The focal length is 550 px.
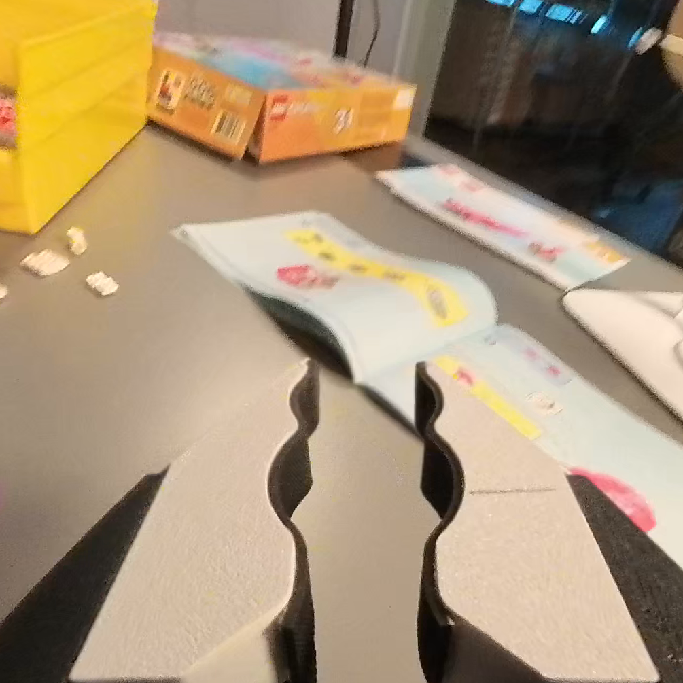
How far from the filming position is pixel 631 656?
59mm

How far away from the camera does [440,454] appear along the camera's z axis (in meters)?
0.098

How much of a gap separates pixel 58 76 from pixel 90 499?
26.4 centimetres

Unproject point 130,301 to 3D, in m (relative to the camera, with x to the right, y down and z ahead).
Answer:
(-0.115, -0.018, 0.313)

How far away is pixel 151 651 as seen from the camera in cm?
6.3

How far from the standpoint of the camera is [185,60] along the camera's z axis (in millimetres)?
546

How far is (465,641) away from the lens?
6.4 centimetres

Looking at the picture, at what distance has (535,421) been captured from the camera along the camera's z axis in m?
0.280

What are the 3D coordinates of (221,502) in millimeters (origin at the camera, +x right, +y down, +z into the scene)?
(-19, 27, 87)

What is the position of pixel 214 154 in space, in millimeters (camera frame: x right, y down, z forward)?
(-116, -165, 544)

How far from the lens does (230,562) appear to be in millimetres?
75

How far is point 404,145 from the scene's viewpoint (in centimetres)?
71.1

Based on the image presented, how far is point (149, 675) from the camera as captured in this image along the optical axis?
60 mm
